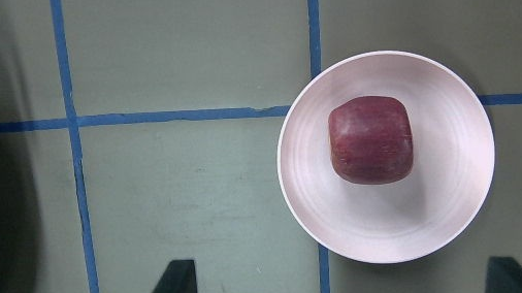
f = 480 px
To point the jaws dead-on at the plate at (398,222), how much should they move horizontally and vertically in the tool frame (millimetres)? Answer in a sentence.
Aligning the claw with the plate at (398,222) in the tool frame takes 72 mm to the right and 90 mm down.
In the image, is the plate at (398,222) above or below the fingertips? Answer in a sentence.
The plate at (398,222) appears above the fingertips in the image.
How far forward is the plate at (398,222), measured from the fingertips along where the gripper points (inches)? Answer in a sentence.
Ignoring sideways offset, the plate at (398,222) is ahead of the fingertips along the approach axis by 11.7 in.
